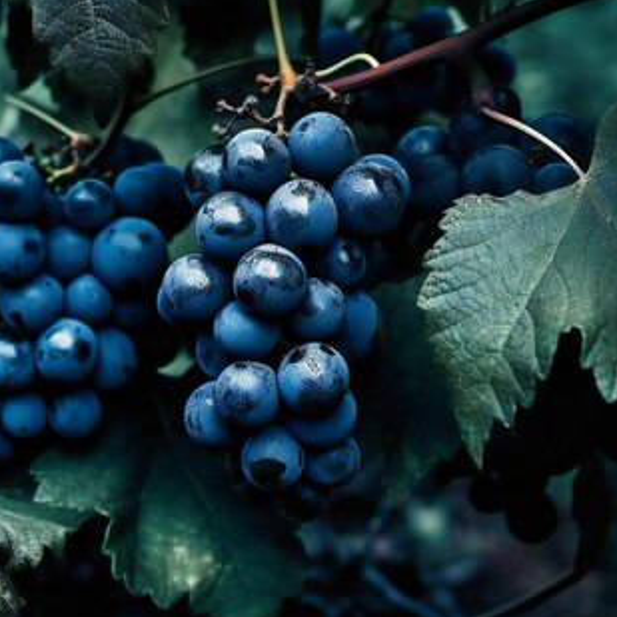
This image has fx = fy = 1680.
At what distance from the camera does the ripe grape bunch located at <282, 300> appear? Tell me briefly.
In camera coordinates, the ripe grape bunch located at <282, 300> has a depth of 15.5 in.
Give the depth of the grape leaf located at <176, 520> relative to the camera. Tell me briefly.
In camera coordinates, the grape leaf located at <176, 520> has a depth of 17.8 in.
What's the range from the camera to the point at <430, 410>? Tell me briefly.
The z-distance from the camera to the point at <430, 410> is 16.9 in.
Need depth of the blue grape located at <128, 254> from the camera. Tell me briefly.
The z-distance from the camera to the blue grape located at <128, 254> is 17.4 in.
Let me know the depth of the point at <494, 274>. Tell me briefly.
The estimated depth of the point at <494, 274> from the camera is 15.8 in.
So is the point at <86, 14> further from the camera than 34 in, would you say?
No.
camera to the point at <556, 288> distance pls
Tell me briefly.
Seen from the camera, the point at <556, 288> lies at a depth of 15.9 in.
